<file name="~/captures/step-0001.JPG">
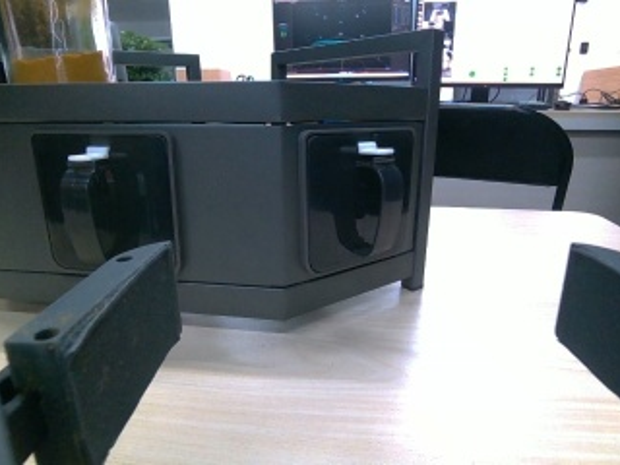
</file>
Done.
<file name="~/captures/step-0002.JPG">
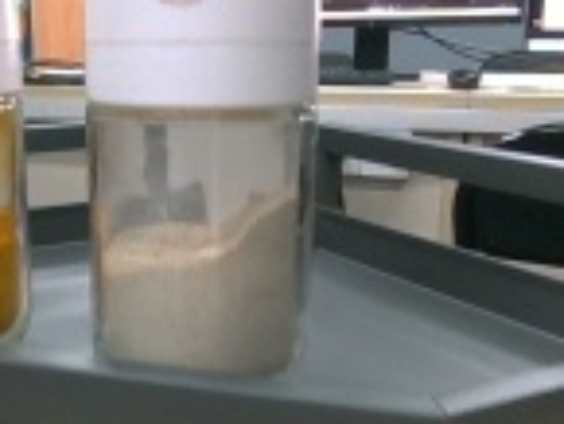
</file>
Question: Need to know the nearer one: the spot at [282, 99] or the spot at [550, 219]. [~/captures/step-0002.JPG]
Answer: The spot at [282, 99]

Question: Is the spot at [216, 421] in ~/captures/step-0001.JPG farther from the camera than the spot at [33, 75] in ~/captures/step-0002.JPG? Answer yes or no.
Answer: No

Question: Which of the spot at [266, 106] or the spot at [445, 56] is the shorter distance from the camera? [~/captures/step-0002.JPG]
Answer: The spot at [266, 106]

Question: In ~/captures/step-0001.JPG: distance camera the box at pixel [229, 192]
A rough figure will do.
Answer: 18 cm

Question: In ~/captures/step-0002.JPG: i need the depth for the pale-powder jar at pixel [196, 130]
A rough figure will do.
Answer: 19 cm

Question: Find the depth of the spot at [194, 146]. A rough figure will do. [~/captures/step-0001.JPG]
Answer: 18 cm

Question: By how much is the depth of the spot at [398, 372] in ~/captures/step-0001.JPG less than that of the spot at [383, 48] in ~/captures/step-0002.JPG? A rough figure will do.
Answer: 180 cm

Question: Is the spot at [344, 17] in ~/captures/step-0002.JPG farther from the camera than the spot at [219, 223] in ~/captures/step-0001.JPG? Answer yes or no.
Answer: Yes

